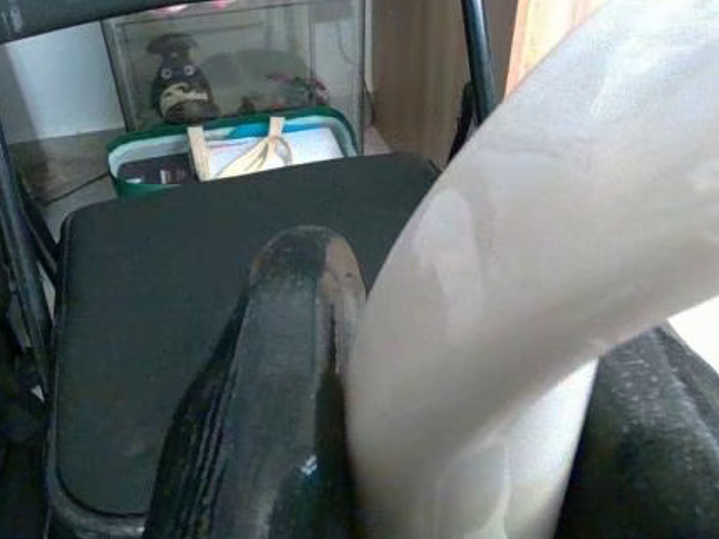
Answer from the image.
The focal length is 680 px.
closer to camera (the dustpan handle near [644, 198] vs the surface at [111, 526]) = the dustpan handle near [644, 198]
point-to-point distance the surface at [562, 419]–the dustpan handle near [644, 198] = 2.1 centimetres
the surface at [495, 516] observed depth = 6.2 centimetres
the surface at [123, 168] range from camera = 103.8 centimetres
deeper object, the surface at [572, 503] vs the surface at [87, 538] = the surface at [87, 538]
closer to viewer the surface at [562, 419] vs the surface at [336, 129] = the surface at [562, 419]
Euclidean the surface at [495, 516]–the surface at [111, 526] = 40.7 centimetres
